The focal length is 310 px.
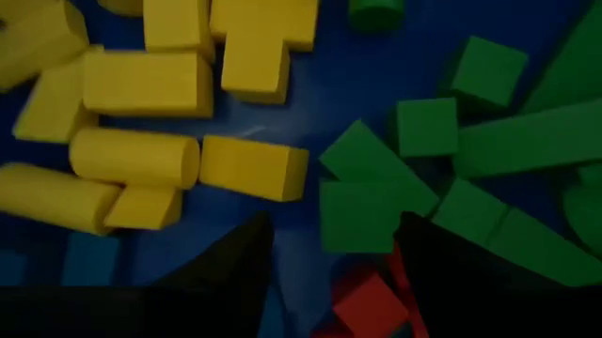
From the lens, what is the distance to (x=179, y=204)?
187 millimetres

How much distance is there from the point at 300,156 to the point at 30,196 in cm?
15.5

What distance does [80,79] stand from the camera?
17.8cm

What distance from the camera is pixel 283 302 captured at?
18.3 cm

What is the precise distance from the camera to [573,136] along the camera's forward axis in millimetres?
149

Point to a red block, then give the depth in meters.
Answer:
(365, 302), 0.163 meters

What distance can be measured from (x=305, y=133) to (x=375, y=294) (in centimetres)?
10.0

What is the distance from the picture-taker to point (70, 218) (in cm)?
16.9

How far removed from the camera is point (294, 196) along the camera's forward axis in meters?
0.179

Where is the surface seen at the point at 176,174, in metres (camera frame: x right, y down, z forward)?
(-0.068, 0.002, 0.163)

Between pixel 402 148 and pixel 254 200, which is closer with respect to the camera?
pixel 402 148

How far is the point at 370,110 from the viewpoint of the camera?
187 millimetres

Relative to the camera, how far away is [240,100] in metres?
0.184

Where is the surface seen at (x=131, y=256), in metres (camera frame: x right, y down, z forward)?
(-0.110, 0.055, 0.193)

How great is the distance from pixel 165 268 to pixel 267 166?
0.322ft

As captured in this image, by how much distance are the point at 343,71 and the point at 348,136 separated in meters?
0.053

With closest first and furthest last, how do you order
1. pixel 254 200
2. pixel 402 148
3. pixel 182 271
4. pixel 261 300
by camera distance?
1. pixel 182 271
2. pixel 261 300
3. pixel 402 148
4. pixel 254 200

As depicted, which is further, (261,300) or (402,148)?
(402,148)
